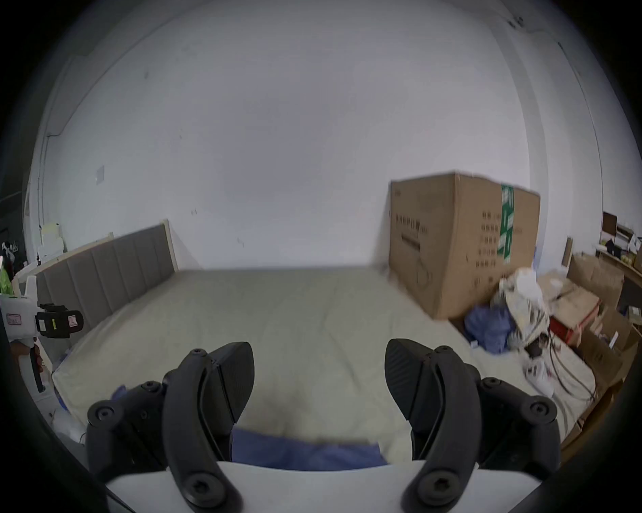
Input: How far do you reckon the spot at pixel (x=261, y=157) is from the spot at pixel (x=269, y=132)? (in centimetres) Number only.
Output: 16.4
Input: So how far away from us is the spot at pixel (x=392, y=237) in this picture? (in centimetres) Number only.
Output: 108.9
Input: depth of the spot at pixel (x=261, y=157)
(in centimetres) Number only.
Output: 100.7
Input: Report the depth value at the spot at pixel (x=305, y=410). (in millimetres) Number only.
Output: 328
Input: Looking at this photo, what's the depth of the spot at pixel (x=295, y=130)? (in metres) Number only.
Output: 0.956
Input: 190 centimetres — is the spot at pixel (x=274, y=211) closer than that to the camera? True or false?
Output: true
